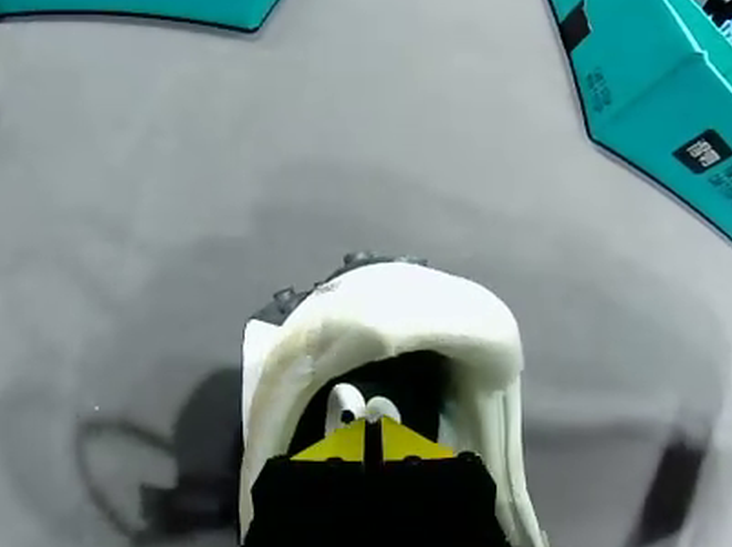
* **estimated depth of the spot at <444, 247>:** 21.9 cm
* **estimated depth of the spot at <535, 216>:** 24.6 cm
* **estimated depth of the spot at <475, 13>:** 30.6 cm
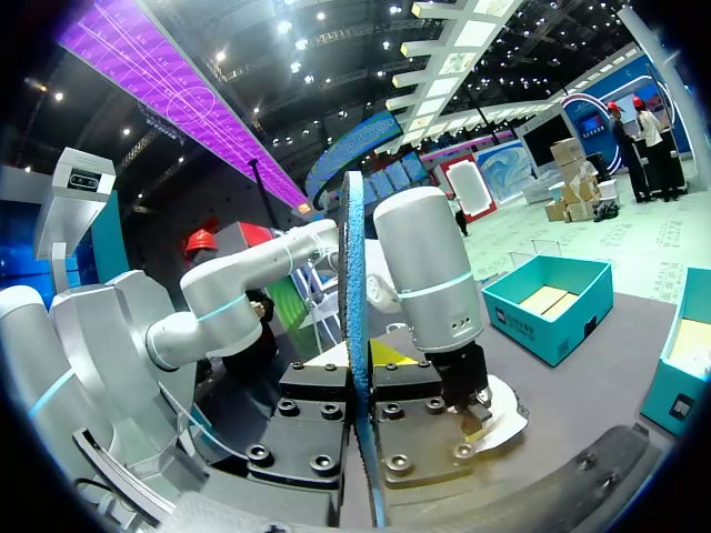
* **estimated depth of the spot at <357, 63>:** 503.6 cm
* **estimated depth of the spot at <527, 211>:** 530.0 cm
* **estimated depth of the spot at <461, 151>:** 786.8 cm
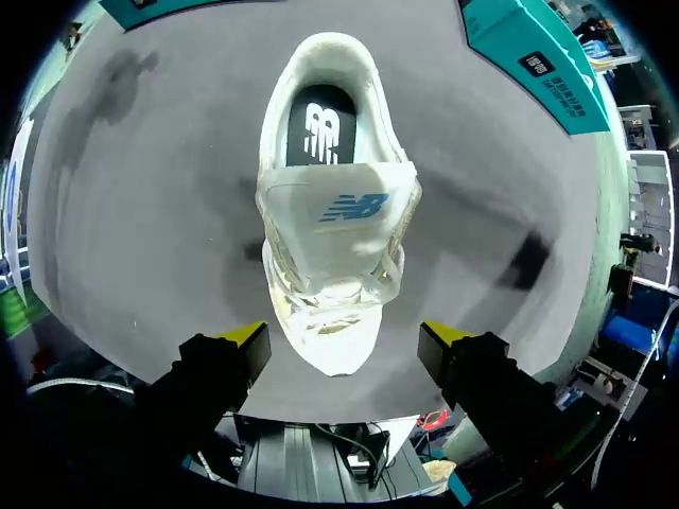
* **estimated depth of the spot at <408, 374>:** 27.2 cm
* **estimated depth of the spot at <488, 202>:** 25.6 cm
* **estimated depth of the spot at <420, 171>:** 23.4 cm
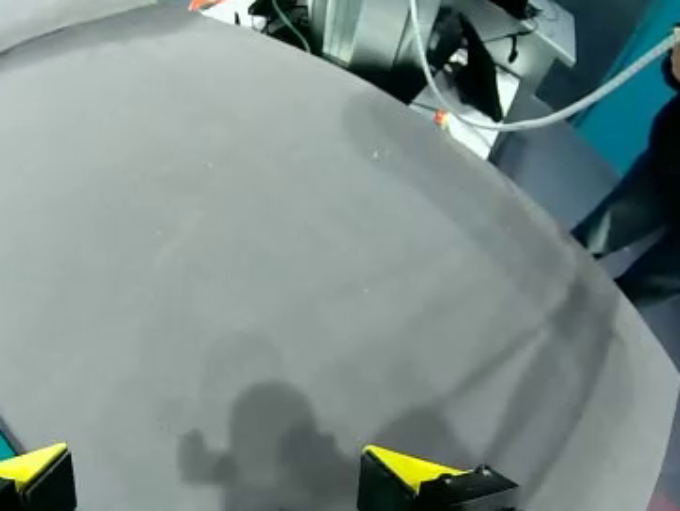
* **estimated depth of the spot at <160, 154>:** 40.8 cm
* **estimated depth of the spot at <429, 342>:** 37.8 cm
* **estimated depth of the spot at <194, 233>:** 37.2 cm
